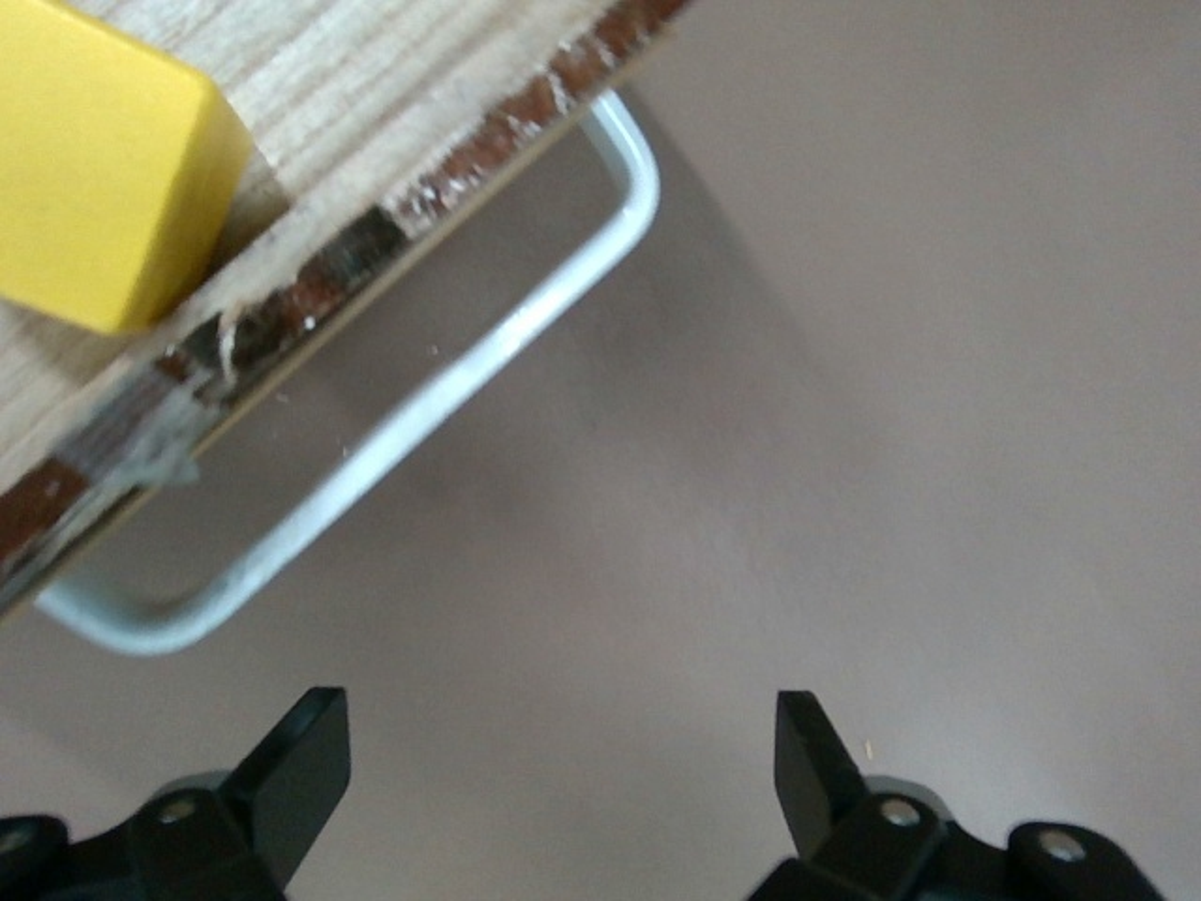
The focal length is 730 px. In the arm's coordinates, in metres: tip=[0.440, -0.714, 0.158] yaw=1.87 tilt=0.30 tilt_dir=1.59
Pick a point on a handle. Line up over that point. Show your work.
Handle: pixel (94, 609)
Going straight down, the gripper lands at: (476, 543)
Offset right in the image ≈ -0.104 m
Offset up in the image ≈ 0.026 m (as if seen from straight overhead; perspective puts the point's pixel below the landing spot)
Image right, in the arm's axes = (cos(yaw), sin(yaw)) = (cos(1.87), sin(1.87)) = (-0.295, 0.956)
Image up, in the arm's axes = (-sin(yaw), cos(yaw)) = (-0.956, -0.295)
Move = offset right × image right + offset up × image up = -0.104 × (-0.295, 0.956) + 0.026 × (-0.956, -0.295) = (0.006, -0.107) m
Target = tip + move = (0.440, -0.714) + (0.006, -0.107) = (0.446, -0.821) m
Length of the move = √(0.006² + (-0.107)²) = 0.107 m
Lined up to begin with (within 0.02 m)? 0.107 ≥ 0.02, so no
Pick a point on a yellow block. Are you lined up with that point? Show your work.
Yellow block: pixel (122, 145)
Going straight down, the gripper lands at: (476, 543)
Offset right in the image ≈ -0.073 m
Offset up in the image ≈ 0.122 m
Image right, in the arm's axes = (cos(yaw), sin(yaw)) = (cos(1.87), sin(1.87)) = (-0.295, 0.956)
Image up, in the arm's axes = (-sin(yaw), cos(yaw)) = (-0.956, -0.295)
Move = offset right × image right + offset up × image up = -0.073 × (-0.295, 0.956) + 0.122 × (-0.956, -0.295) = (-0.095, -0.106) m
Target = tip + move = (0.440, -0.714) + (-0.095, -0.106) = (0.345, -0.820) m
Length of the move = √((-0.095)² + (-0.106)²) = 0.142 m
Lined up (within 0.02 m)? 0.142 ≥ 0.02, so no
